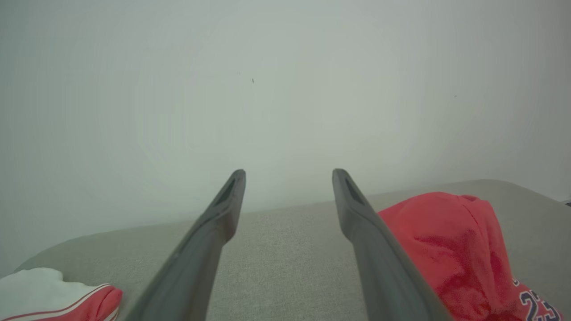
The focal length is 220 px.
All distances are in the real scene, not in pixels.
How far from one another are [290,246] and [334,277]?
8.0 cm

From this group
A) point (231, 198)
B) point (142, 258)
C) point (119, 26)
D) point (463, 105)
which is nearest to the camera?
point (231, 198)

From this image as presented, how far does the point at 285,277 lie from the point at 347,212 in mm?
228

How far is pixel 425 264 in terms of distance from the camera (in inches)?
7.74

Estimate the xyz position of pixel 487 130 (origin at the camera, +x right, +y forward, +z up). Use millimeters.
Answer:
(651, 667, 127)

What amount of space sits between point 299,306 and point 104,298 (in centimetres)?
21.8

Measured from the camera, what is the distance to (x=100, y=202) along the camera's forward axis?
50.7 cm

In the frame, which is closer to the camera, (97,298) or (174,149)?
(97,298)

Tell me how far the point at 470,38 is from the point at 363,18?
328mm

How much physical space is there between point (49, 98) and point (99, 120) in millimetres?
100

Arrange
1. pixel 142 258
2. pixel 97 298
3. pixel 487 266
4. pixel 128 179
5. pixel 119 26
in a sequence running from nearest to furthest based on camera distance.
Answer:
1. pixel 487 266
2. pixel 97 298
3. pixel 142 258
4. pixel 119 26
5. pixel 128 179

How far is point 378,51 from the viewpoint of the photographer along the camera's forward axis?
0.522m

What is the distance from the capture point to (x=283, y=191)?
59.5cm

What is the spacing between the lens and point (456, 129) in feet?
2.106

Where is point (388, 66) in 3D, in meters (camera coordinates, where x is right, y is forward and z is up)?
(0.262, 0.539, 0.264)

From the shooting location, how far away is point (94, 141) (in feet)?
1.520

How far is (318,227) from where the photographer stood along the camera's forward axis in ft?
1.239

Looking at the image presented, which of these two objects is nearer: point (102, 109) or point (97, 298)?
point (97, 298)

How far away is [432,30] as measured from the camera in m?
0.528

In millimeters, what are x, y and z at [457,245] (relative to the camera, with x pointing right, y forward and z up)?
(158, 192, -69)

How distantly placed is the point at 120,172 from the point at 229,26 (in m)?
0.409

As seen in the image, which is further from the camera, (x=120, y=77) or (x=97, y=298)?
(x=120, y=77)

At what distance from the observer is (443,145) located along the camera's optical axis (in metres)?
0.652
